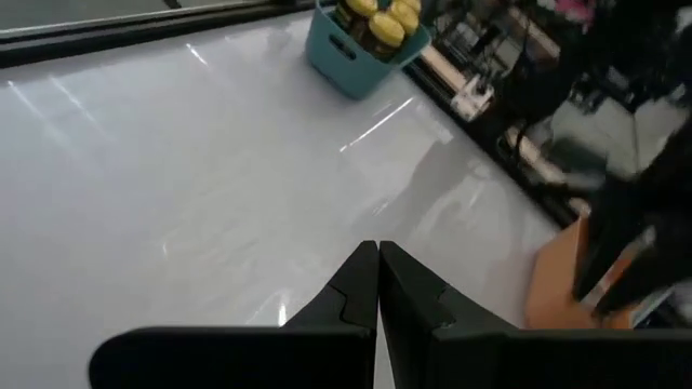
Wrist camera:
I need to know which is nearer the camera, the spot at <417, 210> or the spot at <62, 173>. The spot at <62, 173>.
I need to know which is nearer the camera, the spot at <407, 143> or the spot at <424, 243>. The spot at <424, 243>.
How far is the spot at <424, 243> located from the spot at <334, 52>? 0.281 m.
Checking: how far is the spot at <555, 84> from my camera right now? 0.522 m.
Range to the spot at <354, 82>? 0.493 m.
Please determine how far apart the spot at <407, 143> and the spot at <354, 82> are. 0.119 m.
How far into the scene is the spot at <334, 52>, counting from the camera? 0.474 m.
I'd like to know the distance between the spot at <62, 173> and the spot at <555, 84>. 0.612 m.
